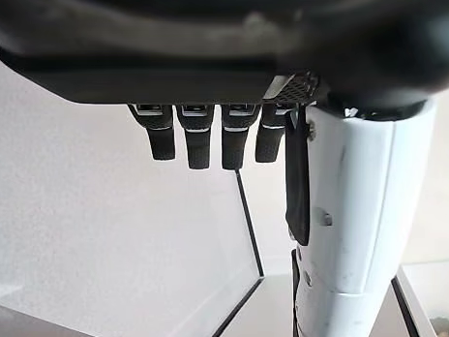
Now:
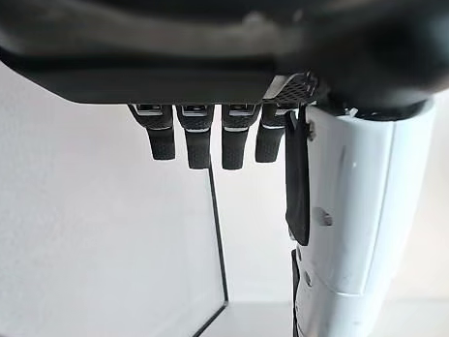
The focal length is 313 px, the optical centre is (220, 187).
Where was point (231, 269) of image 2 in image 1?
[263, 244]
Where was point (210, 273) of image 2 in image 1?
[242, 249]
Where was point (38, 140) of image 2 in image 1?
[57, 131]
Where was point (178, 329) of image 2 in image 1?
[217, 306]
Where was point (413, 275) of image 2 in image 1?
out of view
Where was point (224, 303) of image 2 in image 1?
[259, 278]
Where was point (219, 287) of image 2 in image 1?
[253, 263]
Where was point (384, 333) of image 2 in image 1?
[430, 293]
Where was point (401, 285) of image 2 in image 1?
[444, 242]
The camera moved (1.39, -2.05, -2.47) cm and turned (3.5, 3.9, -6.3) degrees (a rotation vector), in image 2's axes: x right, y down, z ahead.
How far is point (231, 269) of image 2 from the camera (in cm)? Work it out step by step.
Match in image 1: (263, 244)
Lens distortion: small
Corrected for the turn = (263, 244) rotated by (-3.5, -3.9, 6.3) degrees = (234, 267)
Shift in x = 234 - 231 = 3 px, too small to triangulate
Depth by eye ≈ 156.0 cm
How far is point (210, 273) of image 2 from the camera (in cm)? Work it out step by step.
Match in image 1: (242, 249)
Lens distortion: small
Corrected for the turn = (242, 249) rotated by (-3.5, -3.9, 6.3) degrees = (213, 270)
Shift in x = 213 - 210 = 3 px, too small to triangulate
Depth by eye ≈ 144.8 cm
